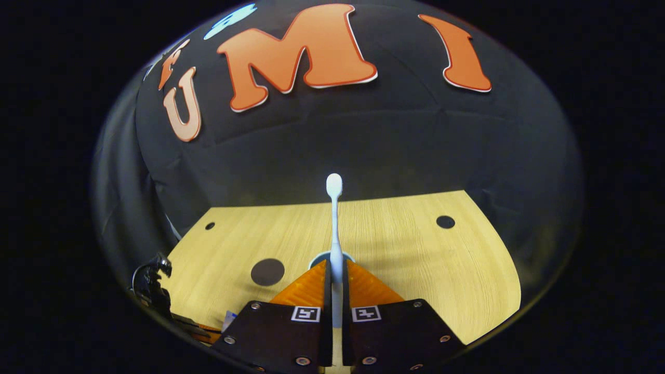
1. Is the distance from the camera to point <419, 103> smaller than the distance from the camera to point <317, 221>? Format: JSON
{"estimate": true}
2. From the camera's point of view, how much farther is point <398, 182> than point <414, 254>? I need it in centimetres. Format: JSON
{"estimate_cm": 13.1}
3. what is distance of point <210, 264> to the camera
I need it in centimetres. Format: JSON
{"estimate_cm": 35.7}
4. depth from camera for point <410, 91>
I need it in centimetres. Format: JSON
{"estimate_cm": 25.5}
5. So how far away from us is point <221, 105> in this picture? I need it in centimetres. Format: JSON
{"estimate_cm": 30.7}
